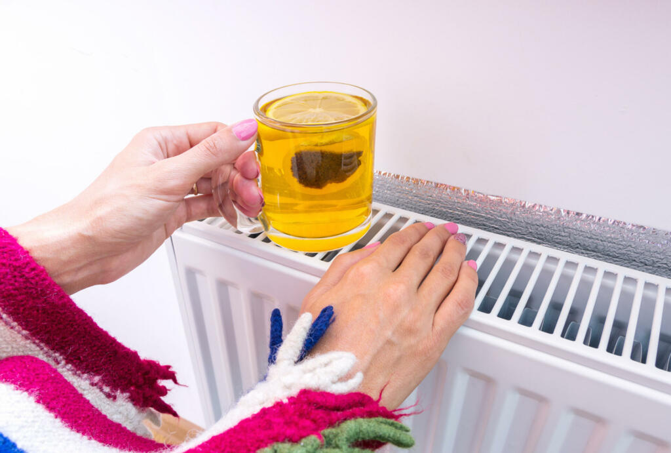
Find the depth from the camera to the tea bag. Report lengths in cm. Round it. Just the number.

41

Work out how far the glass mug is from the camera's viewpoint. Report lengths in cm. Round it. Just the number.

41

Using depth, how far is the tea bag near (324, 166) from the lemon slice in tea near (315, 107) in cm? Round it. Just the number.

4

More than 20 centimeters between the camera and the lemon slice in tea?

Yes

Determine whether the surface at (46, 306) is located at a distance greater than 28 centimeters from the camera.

Yes

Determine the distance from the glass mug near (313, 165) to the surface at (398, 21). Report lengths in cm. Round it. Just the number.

12

